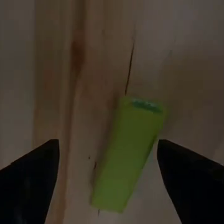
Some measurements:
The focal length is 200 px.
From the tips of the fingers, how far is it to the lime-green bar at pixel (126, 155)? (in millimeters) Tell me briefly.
The distance from the fingertips to the lime-green bar at pixel (126, 155) is 8 millimeters.
